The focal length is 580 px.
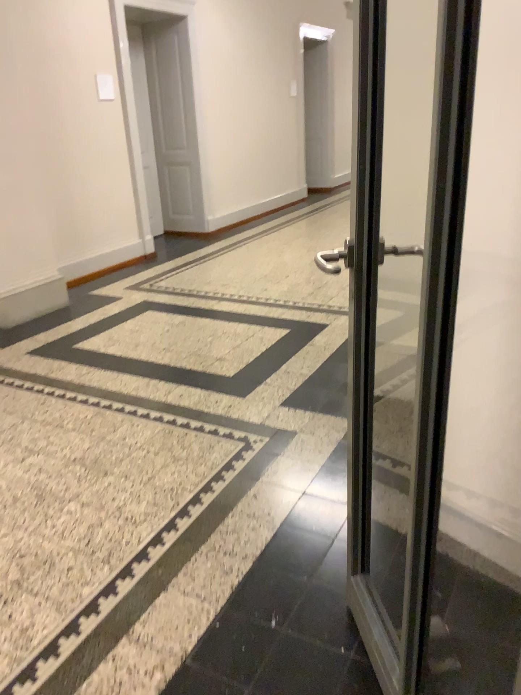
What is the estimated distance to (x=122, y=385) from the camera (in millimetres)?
3186

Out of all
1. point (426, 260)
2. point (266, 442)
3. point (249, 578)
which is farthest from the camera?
point (266, 442)

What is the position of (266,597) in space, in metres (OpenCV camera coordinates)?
(0.02, 0.77, 1.73)

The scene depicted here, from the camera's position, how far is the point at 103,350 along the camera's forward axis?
369 cm

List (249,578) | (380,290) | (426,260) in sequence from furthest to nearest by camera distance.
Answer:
(380,290) → (249,578) → (426,260)

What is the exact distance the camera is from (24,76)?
4207 millimetres

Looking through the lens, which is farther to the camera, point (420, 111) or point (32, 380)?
point (32, 380)

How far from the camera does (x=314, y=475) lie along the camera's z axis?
2311 mm

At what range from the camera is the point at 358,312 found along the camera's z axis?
1.36 metres

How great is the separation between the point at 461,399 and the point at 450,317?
2.98 ft

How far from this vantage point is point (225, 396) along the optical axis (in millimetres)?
3021

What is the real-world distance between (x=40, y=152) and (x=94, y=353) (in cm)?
186

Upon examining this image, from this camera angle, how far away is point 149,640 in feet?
5.29

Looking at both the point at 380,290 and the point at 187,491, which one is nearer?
the point at 187,491

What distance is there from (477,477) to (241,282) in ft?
11.2

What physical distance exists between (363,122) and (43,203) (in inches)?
152

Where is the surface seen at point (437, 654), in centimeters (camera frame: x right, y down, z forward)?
(36, 63, 117)

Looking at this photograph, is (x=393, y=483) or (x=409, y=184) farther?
(x=409, y=184)

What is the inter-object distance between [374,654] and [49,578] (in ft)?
3.41

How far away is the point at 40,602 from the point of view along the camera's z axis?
176cm

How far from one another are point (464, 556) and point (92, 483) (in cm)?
142

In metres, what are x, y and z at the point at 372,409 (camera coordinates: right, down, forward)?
(0.43, 0.27, 2.19)

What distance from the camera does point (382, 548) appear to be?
6.05ft
